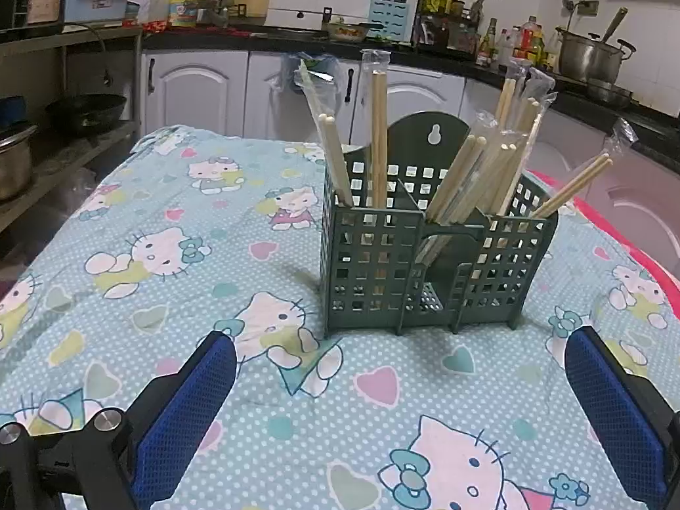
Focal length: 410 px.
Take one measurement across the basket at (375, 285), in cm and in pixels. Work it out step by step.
Physical size ≈ 17.6 cm
Edge pixels: (435, 112), (441, 325)
Apparent size = √((441 − 435)² + (325 − 112)²) = 213 px
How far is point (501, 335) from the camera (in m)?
0.333
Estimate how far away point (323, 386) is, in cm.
25.3
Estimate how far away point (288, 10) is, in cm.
170.7
